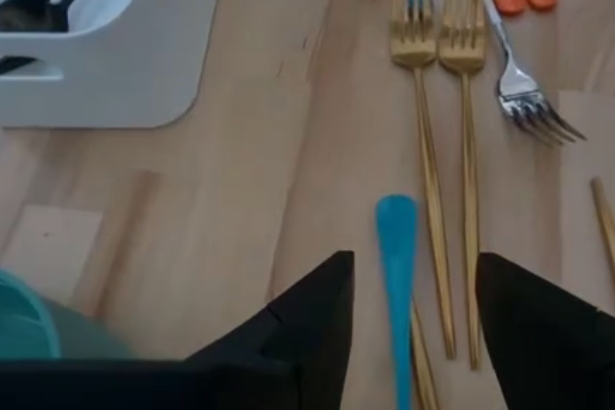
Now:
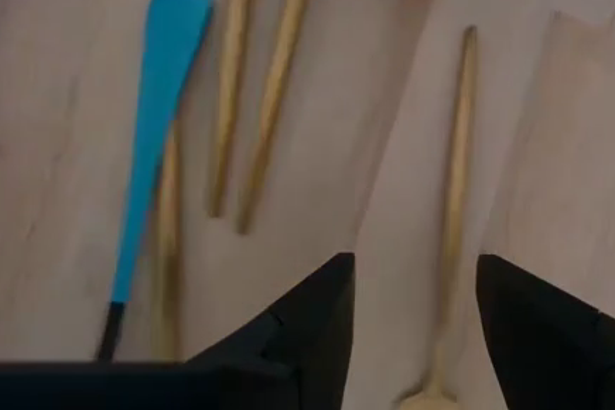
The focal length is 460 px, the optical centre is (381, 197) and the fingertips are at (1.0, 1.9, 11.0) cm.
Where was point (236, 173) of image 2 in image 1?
[459, 322]
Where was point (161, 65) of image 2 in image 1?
[395, 253]
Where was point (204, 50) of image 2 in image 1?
[417, 237]
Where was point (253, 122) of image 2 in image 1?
[462, 277]
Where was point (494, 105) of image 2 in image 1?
out of view
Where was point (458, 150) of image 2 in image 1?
out of view
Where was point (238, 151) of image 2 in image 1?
[456, 304]
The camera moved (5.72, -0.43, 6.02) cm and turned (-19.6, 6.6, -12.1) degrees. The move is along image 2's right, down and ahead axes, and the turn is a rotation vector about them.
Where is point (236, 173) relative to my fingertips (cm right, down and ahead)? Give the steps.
Same point in image 1: (459, 322)
Lens distortion: small
Without the rotation = (459, 322) rotated by (19.6, -6.6, 12.1) degrees = (393, 170)
Shift in x = 393 - 236 = 157 px
Pixels from centre = 393 - 381 = 12 px
Depth = (focal length × move right - pixels from centre × move ahead) / shift = (460 × 5.72 - 12 × 6.02) / 157 = (2631.2 - 72.24) / 157 = 2558.96 / 157 = 16.3 cm
Right of the camera = (x - centre x) × depth / focal length = (236 - 381) × 16.3 / 460 = -5.1 cm
Down from the camera = (y - centre y) × depth / focal length = (173 - 197) × 16.3 / 460 = -0.9 cm
Offset = (right, down, depth) - fingertips = (-5.1, -0.9, 16.3) - (1.0, 1.9, 11.0) = (-6.1, -2.8, 5.3) cm
Would closing now pinch that exact spot? no
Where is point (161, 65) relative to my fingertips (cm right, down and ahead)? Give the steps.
Same point in image 1: (395, 253)
Lens distortion: small
Without the rotation = (395, 253) rotated by (19.6, -6.6, 12.1) degrees = (346, 91)
Shift in x = 346 - 161 = 185 px
Pixels from centre = 346 - 381 = -35 px
Depth = (focal length × move right - pixels from centre × move ahead) / shift = (460 × 5.72 - (-35) × 6.02) / 185 = (2631.2 - (-210.7)) / 185 = 2841.9 / 185 = 15.4 cm
Right of the camera = (x - centre x) × depth / focal length = (161 - 381) × 15.4 / 460 = -7.4 cm
Down from the camera = (y - centre y) × depth / focal length = (65 - 197) × 15.4 / 460 = -4.4 cm
Offset = (right, down, depth) - fingertips = (-7.4, -4.4, 15.4) - (1.0, 1.9, 11.0) = (-8.4, -6.3, 4.4) cm
Would closing now pinch that exact spot? no
